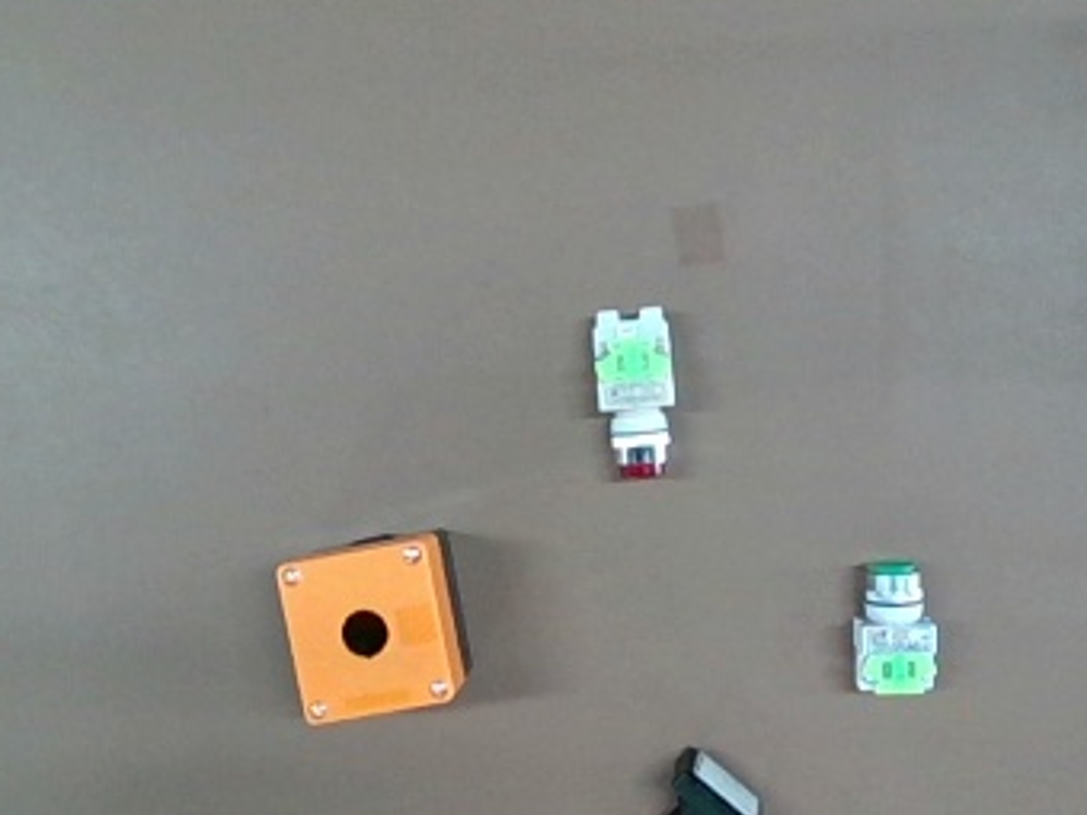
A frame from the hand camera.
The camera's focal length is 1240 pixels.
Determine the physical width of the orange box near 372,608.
Something like 7.8 centimetres.
